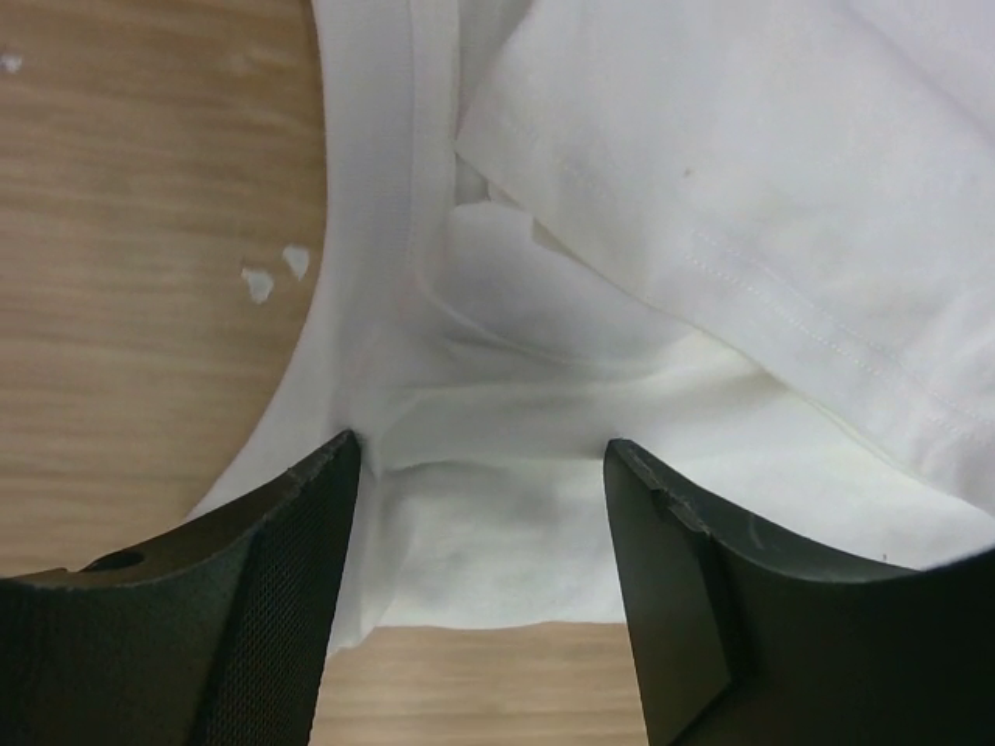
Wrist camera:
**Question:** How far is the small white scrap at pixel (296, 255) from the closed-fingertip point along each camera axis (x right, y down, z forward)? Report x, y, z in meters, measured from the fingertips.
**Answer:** [-0.042, -0.045, -0.012]

